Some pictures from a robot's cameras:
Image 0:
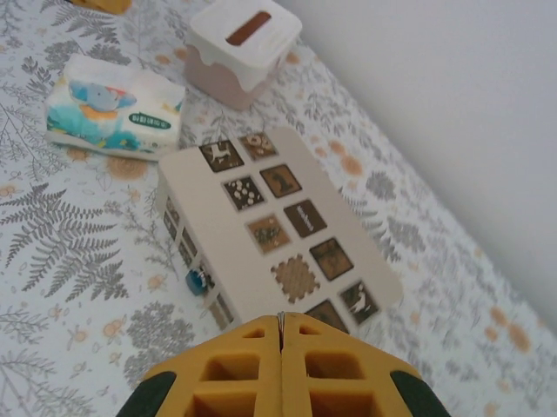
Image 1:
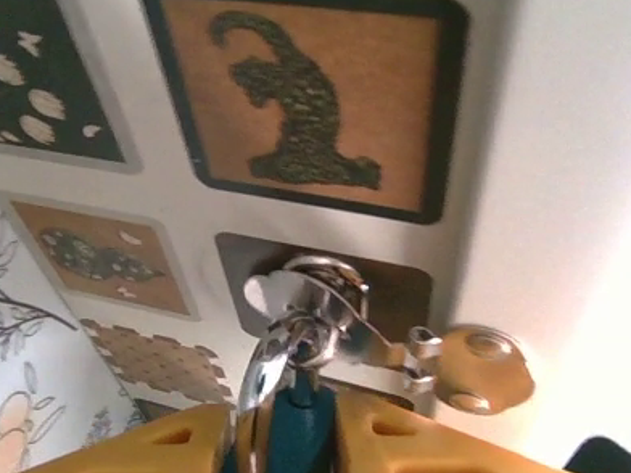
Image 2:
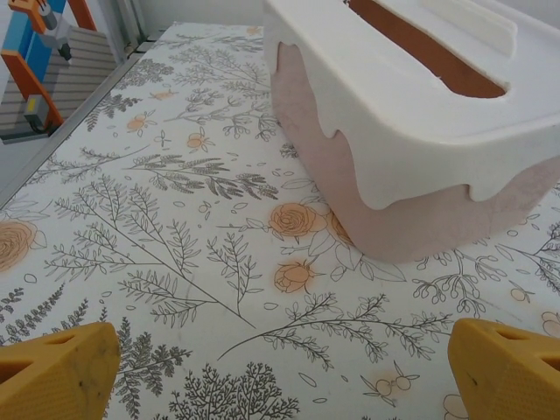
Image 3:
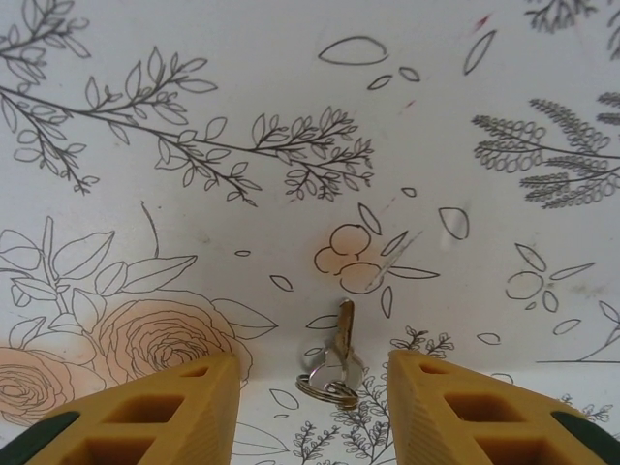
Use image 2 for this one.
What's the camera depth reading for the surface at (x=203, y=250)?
7.8 inches
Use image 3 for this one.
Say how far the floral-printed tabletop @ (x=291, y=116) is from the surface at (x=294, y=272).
1.3 inches
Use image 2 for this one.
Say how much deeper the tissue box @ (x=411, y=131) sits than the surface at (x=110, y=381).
1.3 inches
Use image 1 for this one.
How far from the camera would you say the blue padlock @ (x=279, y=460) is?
3.0 inches
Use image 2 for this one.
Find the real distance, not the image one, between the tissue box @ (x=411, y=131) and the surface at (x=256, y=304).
4.4 inches
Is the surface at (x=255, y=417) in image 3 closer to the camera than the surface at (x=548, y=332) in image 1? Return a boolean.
false
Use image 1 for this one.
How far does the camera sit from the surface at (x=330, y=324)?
3.3 inches
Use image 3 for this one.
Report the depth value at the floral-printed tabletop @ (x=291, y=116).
2.7 inches
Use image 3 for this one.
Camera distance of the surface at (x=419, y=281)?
3.3 inches
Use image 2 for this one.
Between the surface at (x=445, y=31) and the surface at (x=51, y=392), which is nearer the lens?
the surface at (x=51, y=392)
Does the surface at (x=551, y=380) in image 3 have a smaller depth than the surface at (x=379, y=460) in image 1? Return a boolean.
false
